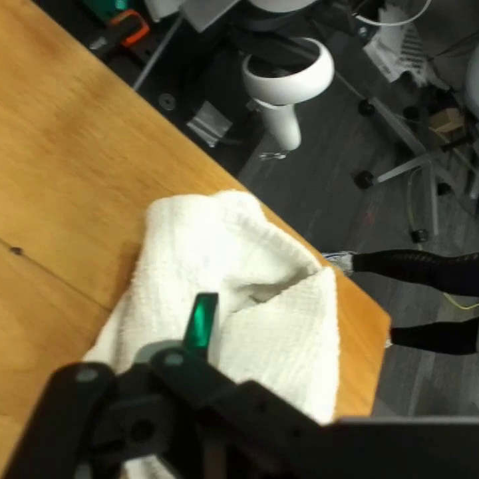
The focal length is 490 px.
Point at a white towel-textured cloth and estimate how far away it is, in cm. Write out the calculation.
Pixel: (218, 250)
Edge pixels: (135, 271), (336, 320)
Size in the image = √((336 − 135)² + (320 − 271)²) = 207 px
Real size ≈ 11.9 cm
Depth = focal length × real size ÷ size in the image = 490 × 11.9 ÷ 207 = 28.2 cm
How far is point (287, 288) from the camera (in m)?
0.314
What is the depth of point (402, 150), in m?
2.151
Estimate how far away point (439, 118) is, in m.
2.191
